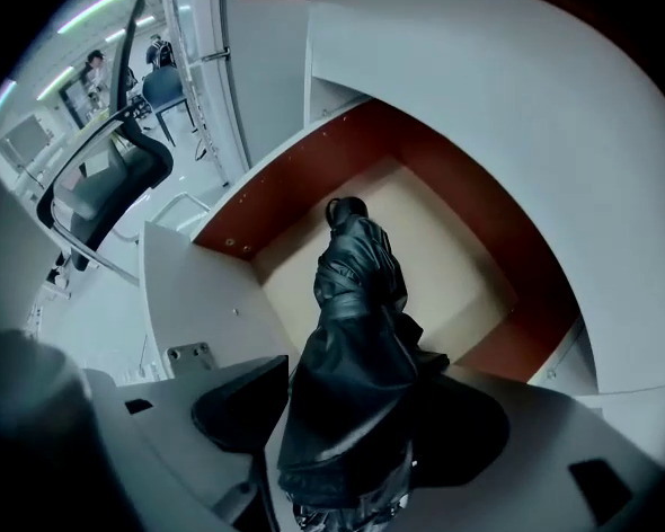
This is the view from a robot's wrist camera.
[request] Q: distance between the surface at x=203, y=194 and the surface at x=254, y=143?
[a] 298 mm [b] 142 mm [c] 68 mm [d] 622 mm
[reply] d
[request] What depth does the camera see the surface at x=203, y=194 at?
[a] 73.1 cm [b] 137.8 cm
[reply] a
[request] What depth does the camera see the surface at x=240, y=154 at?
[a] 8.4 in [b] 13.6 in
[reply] b
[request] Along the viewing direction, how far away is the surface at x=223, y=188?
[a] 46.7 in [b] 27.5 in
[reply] b
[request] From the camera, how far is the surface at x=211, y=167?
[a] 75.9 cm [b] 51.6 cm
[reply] a
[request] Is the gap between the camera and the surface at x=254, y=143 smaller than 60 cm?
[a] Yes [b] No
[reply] a
